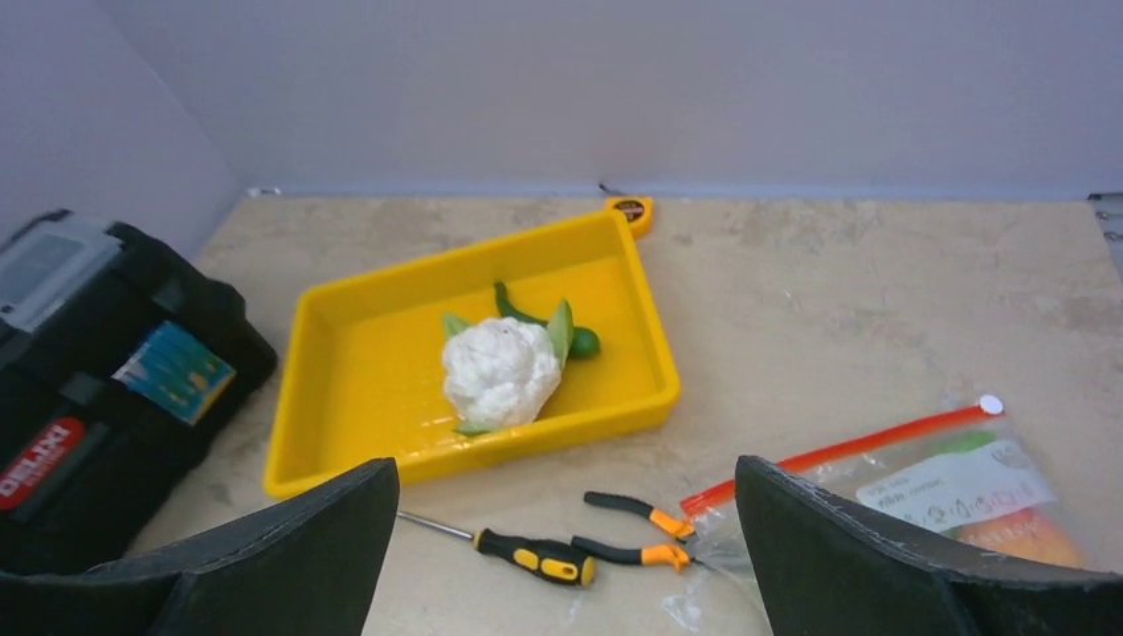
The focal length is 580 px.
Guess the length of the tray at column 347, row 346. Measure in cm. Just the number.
37.3
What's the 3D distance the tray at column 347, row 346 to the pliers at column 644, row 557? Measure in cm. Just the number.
40.8
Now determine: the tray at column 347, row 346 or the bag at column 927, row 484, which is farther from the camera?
tray
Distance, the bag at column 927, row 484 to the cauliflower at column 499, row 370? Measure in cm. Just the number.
35.5
